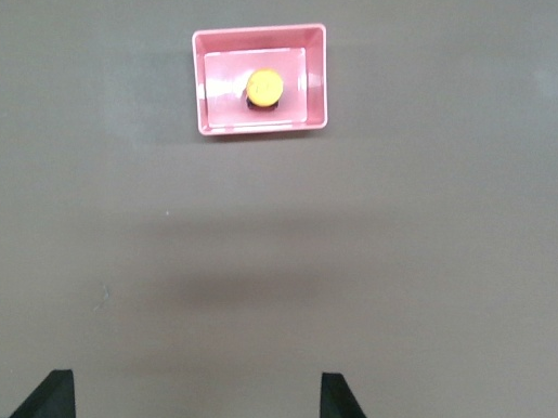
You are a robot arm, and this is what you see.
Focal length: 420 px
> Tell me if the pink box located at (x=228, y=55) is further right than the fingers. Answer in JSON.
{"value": true}
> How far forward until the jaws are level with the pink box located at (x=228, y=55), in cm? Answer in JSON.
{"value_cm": 37.8}
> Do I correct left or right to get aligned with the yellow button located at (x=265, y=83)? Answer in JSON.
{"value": "right"}
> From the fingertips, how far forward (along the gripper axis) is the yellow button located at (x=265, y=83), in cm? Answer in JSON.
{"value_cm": 30.5}
